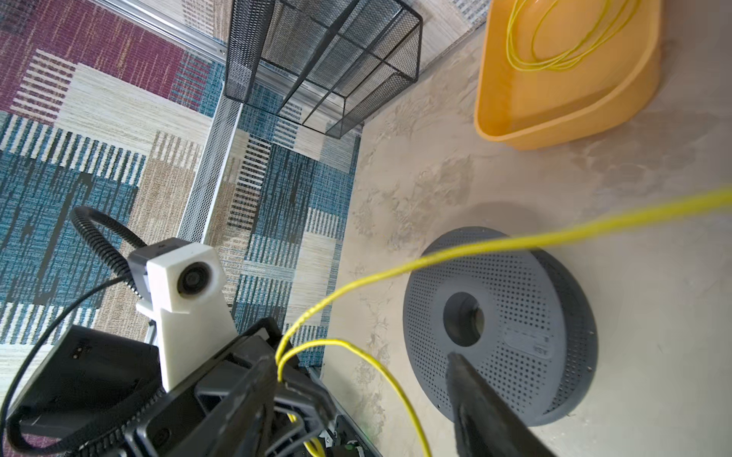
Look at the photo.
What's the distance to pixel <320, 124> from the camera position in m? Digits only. 0.824
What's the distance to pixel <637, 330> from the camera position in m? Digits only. 0.220
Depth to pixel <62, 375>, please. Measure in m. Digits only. 0.164
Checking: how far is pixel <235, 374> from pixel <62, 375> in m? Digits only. 0.116
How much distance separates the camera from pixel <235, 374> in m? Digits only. 0.156
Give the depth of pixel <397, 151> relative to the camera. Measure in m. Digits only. 0.611
